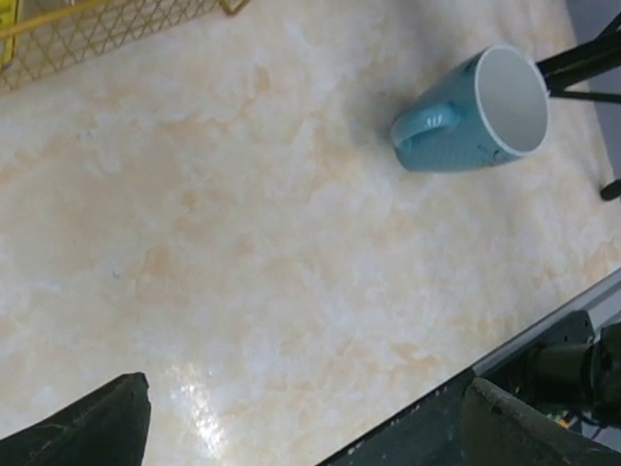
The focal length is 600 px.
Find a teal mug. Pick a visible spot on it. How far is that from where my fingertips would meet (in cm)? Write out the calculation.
Where the fingertips would meet: at (299, 394), depth ≈ 14.9 cm
Teal mug: at (471, 128), depth ≈ 42.0 cm
Ahead = object depth − fingertip depth = 42.0 − 14.9 = 27.1 cm
Right of the fingertips ≈ 12.1 cm
Down from the fingertips ≈ -15.1 cm
Distance = √(ahead² + right² + down²) = √(27.1² + 12.1² + (-15.1)²) = 33.3 cm
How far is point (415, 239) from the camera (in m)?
0.511
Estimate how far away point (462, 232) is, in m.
0.543
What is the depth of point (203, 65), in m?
0.413
